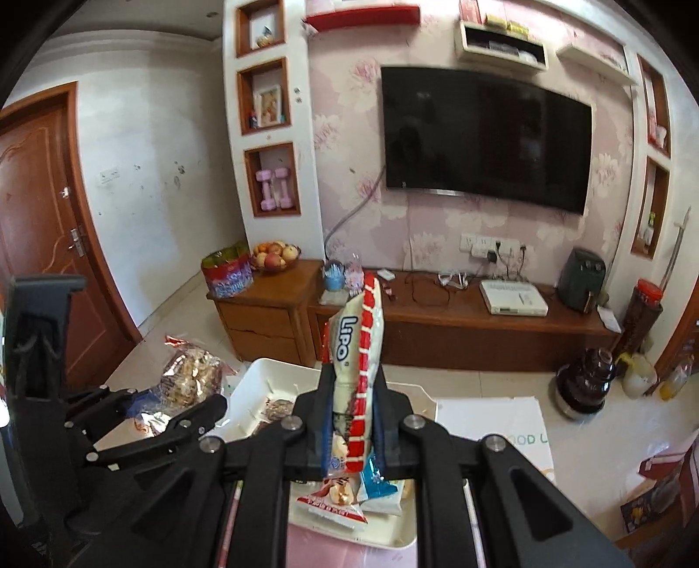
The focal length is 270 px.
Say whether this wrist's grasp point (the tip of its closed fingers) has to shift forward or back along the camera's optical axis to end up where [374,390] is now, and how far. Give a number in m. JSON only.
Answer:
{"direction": "back", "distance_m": 0.034}

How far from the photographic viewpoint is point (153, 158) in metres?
1.492

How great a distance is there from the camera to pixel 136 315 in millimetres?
1624

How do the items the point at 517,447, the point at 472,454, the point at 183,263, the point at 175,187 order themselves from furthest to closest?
1. the point at 183,263
2. the point at 175,187
3. the point at 517,447
4. the point at 472,454

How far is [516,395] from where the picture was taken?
1.109 meters

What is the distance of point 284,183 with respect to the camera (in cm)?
127.3

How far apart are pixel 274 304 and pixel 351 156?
793 millimetres

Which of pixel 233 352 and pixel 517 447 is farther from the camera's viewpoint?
pixel 233 352

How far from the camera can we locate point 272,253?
1233 mm

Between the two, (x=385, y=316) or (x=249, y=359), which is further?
(x=249, y=359)

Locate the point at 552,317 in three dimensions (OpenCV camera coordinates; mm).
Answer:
(985, 82, 1030)

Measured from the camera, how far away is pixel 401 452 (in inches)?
2.76

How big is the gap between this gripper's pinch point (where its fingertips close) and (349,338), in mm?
28

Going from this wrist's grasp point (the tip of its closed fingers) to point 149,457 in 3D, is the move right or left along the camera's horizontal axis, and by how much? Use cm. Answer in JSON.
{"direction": "left", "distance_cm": 9.6}

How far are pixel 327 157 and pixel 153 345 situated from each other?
5.765ft

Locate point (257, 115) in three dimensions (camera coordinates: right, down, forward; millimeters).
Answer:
(-481, -964, 1085)

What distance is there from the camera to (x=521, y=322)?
1035mm

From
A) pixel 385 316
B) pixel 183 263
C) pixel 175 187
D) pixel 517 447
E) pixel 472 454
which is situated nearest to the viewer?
pixel 472 454

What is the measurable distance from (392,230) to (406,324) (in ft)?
1.660

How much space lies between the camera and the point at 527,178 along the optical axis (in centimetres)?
95.5

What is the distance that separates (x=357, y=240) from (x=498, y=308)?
0.805 m

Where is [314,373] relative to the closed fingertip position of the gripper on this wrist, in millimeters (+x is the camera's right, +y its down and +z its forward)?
(-59, 82, 294)

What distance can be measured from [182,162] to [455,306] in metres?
2.451

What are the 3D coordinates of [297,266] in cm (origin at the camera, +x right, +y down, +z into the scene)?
(-26.7, -17.7, 134.1)

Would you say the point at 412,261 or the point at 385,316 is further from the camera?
the point at 412,261

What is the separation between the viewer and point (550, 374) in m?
1.157

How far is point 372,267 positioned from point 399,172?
56.1 centimetres
